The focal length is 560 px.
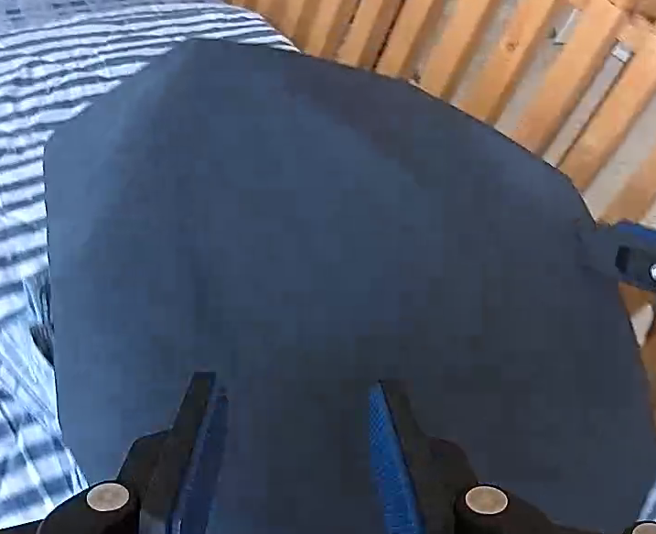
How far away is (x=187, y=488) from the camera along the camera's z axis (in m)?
0.080

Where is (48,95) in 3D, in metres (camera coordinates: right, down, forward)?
(-0.240, -0.147, 0.428)

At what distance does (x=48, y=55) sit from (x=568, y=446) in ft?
1.741

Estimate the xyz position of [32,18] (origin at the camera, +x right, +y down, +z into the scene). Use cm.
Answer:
(-32.5, -27.3, 51.8)

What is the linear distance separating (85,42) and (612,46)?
48.7 cm

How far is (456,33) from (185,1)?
39.5 cm

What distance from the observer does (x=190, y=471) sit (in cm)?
8.3

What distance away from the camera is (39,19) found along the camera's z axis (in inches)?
20.49

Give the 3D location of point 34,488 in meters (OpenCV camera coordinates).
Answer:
(-0.141, 0.110, 0.234)

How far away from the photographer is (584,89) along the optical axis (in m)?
0.367

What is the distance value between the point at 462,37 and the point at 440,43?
25 millimetres

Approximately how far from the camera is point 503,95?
0.415 metres

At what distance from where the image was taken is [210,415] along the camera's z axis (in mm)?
100

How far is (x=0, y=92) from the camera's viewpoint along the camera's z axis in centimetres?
40.8

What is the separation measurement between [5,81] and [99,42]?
126 mm

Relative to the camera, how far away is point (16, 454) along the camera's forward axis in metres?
0.241

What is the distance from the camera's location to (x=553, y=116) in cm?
39.1

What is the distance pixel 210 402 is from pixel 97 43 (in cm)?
52.9
